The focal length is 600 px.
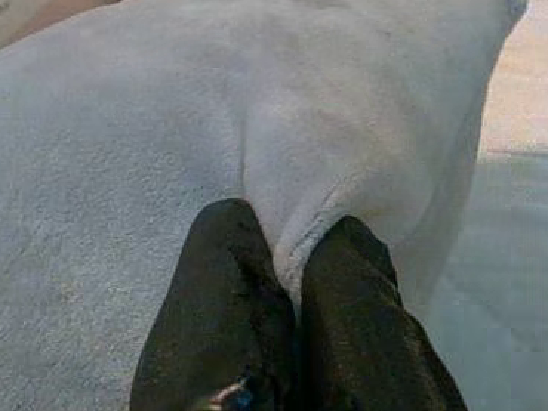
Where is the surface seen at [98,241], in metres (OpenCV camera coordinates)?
(-0.030, 0.006, 0.103)

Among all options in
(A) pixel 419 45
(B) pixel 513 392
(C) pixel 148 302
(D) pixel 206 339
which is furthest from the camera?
(B) pixel 513 392

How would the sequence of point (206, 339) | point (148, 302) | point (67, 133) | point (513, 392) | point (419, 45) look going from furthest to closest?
point (513, 392) → point (419, 45) → point (67, 133) → point (148, 302) → point (206, 339)

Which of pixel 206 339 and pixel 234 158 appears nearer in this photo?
pixel 206 339

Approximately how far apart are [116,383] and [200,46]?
0.091 metres

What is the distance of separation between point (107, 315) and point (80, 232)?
18 millimetres

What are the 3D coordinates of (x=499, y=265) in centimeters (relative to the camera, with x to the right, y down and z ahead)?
(11.4, 3.0, 31.8)

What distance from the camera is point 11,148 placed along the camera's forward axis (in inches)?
4.71

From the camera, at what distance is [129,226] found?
0.345ft

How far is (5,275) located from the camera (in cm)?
9.9

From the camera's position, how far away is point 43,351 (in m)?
0.090

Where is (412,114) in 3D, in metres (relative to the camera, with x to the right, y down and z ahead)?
(0.031, -0.021, 0.140)

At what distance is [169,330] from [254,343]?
1.0 cm

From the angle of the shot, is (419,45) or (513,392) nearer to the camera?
(419,45)

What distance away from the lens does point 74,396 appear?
8.6 centimetres

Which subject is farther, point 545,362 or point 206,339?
point 545,362

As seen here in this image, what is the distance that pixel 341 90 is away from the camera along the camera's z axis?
126mm

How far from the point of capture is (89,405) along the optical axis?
0.085 metres

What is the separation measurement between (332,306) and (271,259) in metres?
0.013

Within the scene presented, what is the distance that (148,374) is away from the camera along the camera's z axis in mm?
64

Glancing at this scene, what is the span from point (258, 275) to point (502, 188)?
312 millimetres

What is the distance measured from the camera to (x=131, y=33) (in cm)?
16.2
